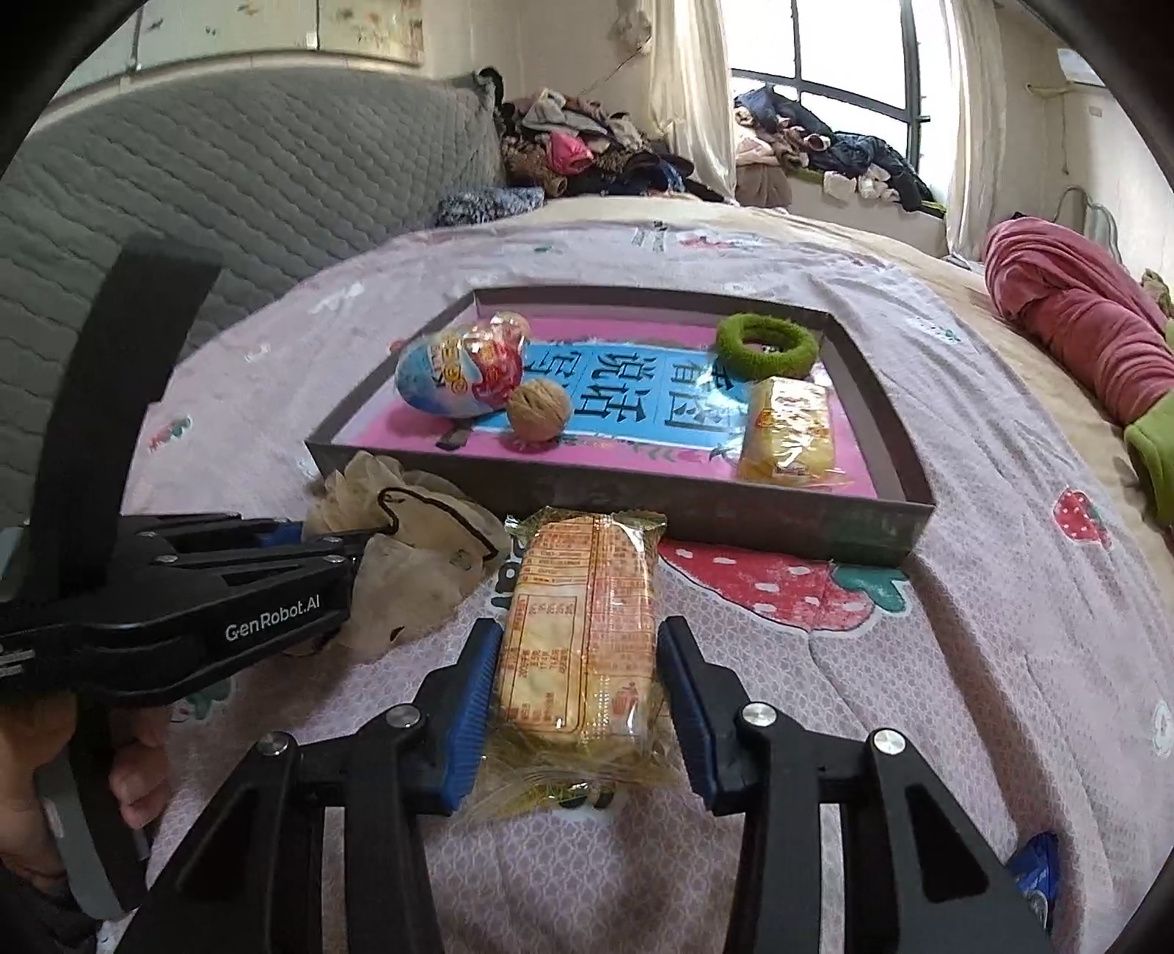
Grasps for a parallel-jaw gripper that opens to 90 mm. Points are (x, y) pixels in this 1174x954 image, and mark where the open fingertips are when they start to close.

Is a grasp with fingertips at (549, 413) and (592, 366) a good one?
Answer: No

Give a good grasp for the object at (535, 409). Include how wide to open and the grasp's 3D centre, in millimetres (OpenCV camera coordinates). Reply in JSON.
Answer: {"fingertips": [[514, 456], [575, 401]], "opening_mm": 54, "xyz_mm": [-18, -44, 228]}

